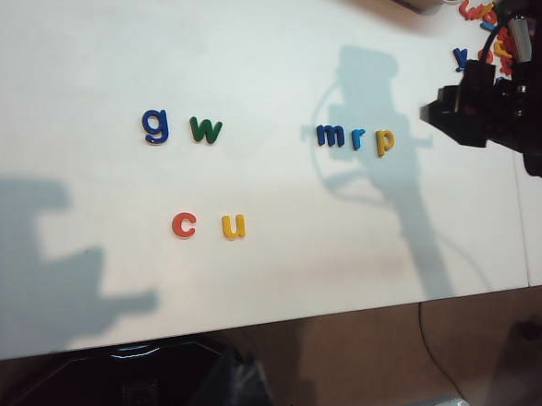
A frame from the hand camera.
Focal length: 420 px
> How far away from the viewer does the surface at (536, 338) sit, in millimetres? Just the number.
1479
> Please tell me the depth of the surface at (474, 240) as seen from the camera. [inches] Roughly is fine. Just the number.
22
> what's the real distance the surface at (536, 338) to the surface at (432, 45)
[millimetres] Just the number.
1355
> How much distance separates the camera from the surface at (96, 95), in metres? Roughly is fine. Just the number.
0.39
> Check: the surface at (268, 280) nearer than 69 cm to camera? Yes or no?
Yes
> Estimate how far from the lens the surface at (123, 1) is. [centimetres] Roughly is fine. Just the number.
41
